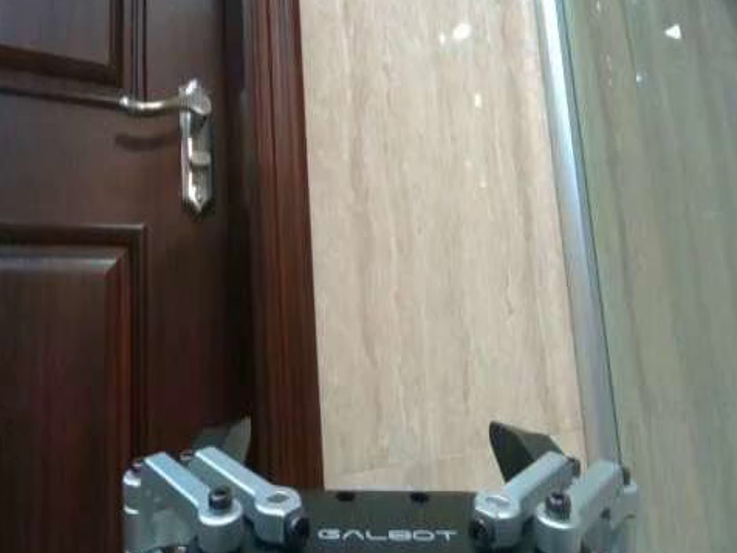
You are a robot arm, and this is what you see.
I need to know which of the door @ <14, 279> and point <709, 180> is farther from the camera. Point <709, 180>.
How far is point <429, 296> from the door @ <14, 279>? ~52.2 centimeters.
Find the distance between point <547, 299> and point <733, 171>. ~27.7 centimeters.
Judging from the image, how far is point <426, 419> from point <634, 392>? ~34.7 centimeters.
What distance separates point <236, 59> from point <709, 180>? ~67.3 centimeters.
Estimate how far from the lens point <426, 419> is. ~68.8 centimeters.
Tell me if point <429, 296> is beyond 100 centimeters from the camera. No.
